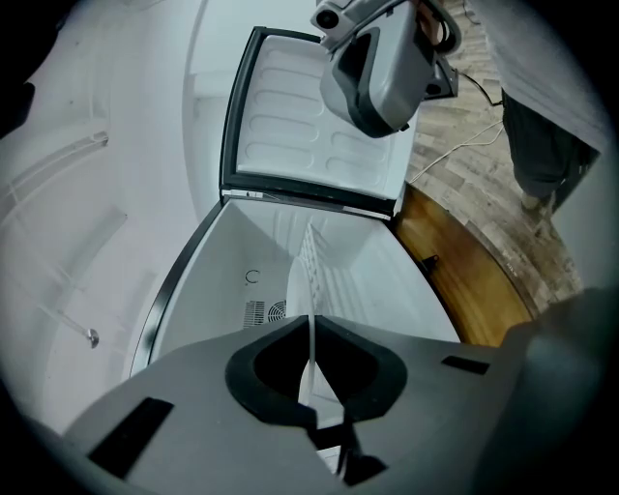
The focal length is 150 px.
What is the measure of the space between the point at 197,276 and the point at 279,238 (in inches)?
10.19

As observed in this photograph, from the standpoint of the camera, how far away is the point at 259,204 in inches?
13.95

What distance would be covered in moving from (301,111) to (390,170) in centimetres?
29.6

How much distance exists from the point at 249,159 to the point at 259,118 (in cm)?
10.2

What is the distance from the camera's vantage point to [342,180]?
36.7cm

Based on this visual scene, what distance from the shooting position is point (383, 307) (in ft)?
1.308

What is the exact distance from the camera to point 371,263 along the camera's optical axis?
1.576 feet

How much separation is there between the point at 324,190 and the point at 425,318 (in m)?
0.395

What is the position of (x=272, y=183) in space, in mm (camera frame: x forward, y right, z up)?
(331, -93, 152)

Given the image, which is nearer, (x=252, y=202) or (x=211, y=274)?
(x=211, y=274)

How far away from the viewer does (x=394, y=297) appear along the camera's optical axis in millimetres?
368

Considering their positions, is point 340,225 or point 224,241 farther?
point 340,225

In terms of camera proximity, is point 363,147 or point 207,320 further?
point 363,147

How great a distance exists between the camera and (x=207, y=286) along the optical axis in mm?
212

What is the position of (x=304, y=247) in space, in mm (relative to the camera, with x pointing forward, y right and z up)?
(458, -21, -3)

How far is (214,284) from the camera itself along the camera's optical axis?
0.239 meters

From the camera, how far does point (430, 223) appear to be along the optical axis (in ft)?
1.111
